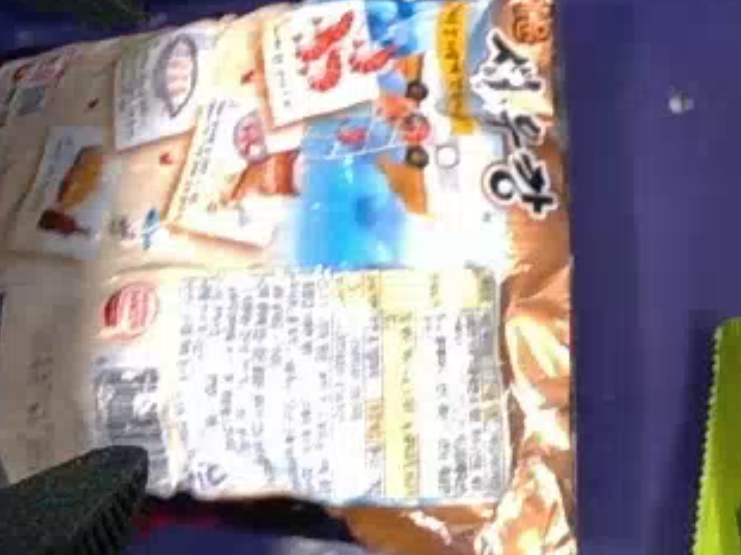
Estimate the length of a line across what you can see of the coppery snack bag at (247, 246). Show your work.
Real size ≈ 14.0 cm
Edges: (230, 499), (264, 9)
Size in the image = √((264 − 230)² + (499 − 9)²) = 491 px
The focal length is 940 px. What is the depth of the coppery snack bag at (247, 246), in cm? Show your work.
Distance from the camera = focal length × real size ÷ size in the image = 940 × 14.0 ÷ 491 = 26.8 cm
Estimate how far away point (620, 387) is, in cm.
27.0
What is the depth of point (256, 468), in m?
0.247
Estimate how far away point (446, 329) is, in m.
0.247
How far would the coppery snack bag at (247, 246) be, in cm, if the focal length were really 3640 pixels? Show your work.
Distance from the camera = focal length × real size ÷ size in the image = 3640 × 14.0 ÷ 491 = 103.8 cm
